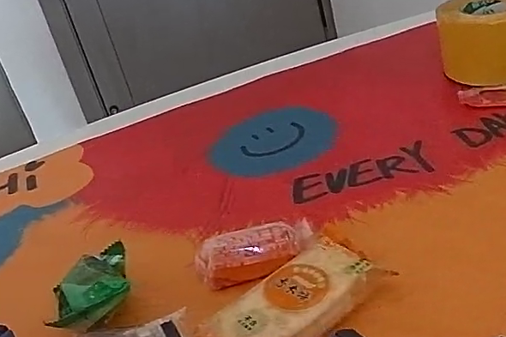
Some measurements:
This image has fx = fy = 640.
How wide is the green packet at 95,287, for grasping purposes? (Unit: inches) 1.3 in.
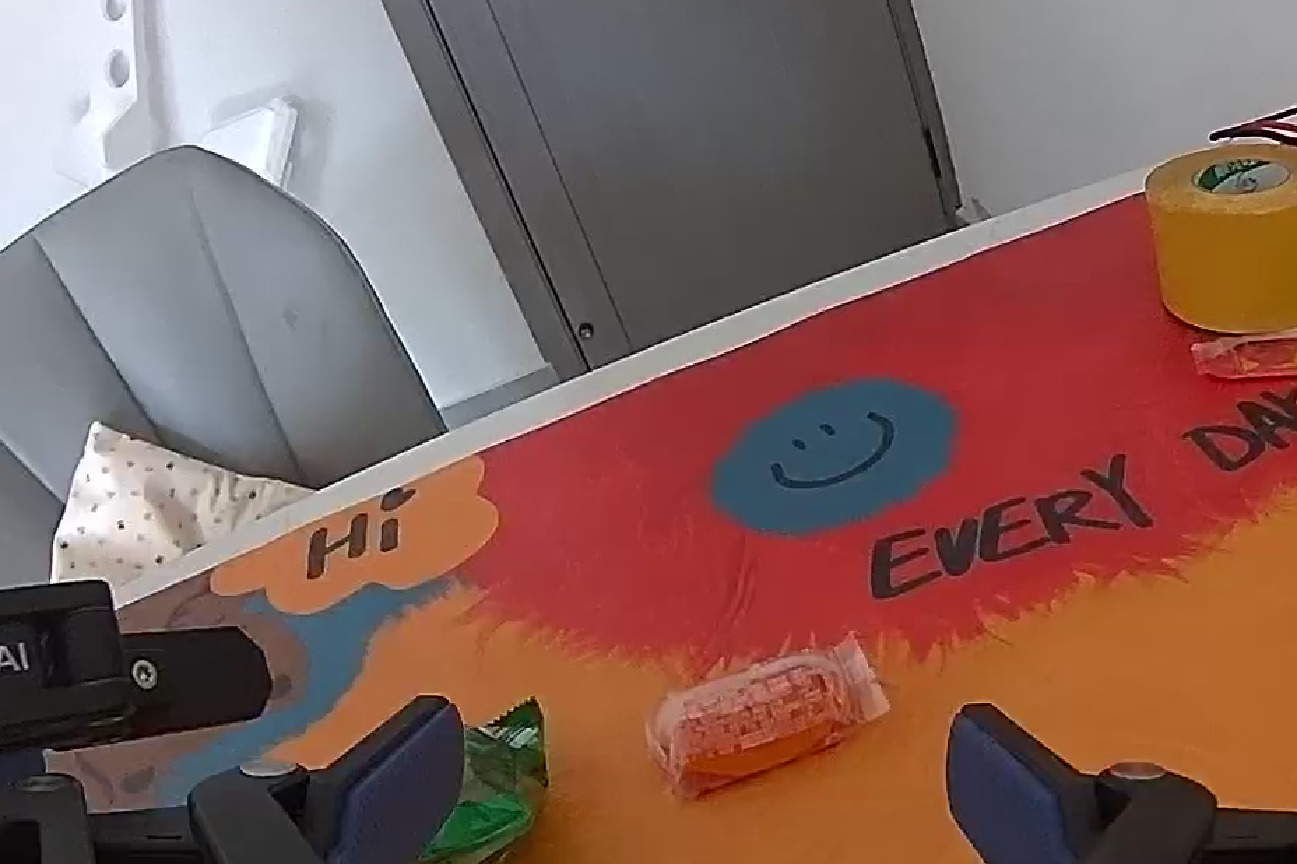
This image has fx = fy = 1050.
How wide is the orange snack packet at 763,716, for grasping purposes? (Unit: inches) 1.1 in.
